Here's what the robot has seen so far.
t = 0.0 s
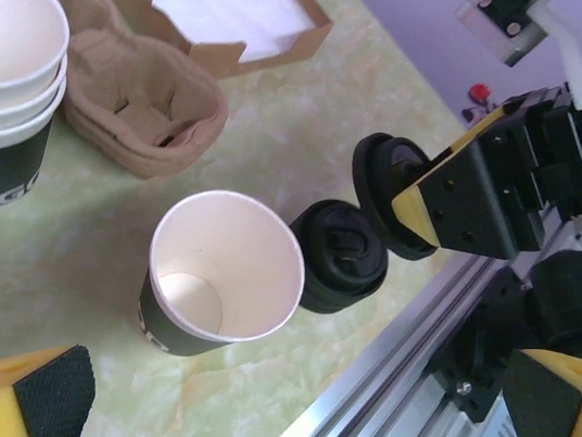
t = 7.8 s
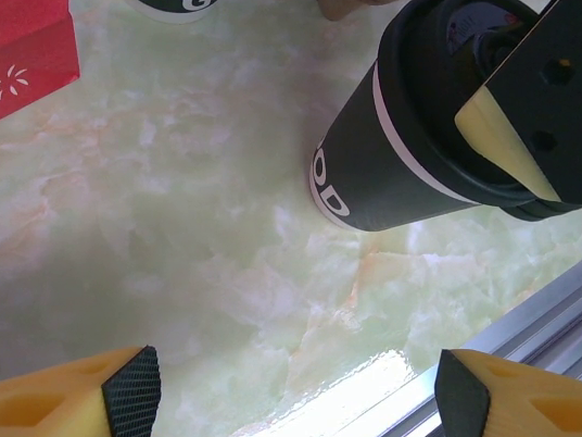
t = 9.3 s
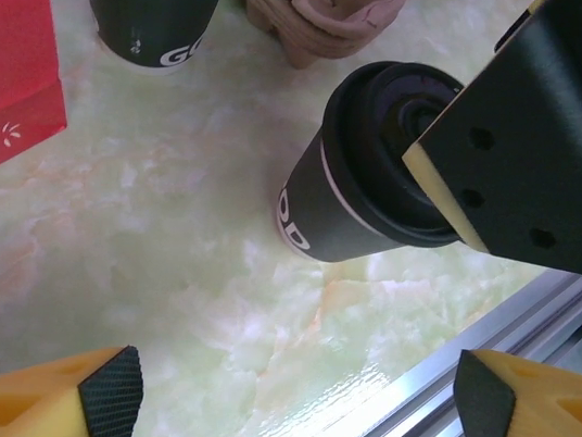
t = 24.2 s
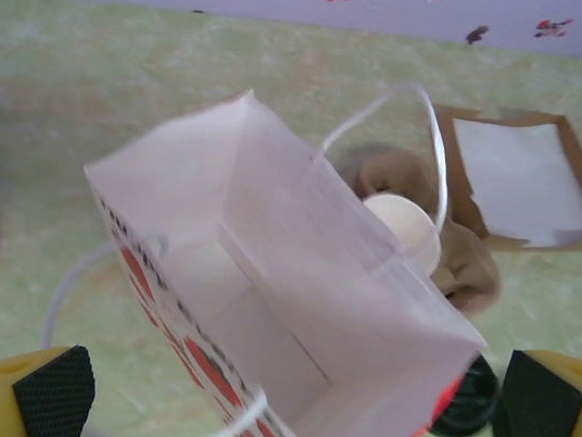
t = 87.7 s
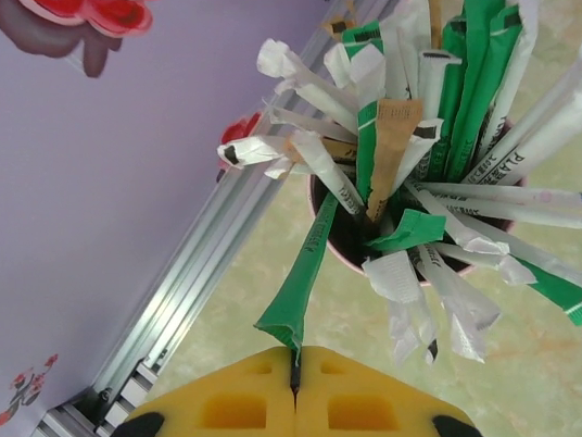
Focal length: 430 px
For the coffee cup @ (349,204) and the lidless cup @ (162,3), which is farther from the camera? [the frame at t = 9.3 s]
The lidless cup, it's more distant.
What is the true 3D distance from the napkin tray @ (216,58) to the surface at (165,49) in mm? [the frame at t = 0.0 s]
Close to 68 mm.
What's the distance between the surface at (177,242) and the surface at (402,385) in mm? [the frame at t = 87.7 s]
roughly 393 mm
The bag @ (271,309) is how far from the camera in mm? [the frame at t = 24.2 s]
Looks like 481 mm.
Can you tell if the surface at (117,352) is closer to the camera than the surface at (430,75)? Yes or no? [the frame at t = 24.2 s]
Yes
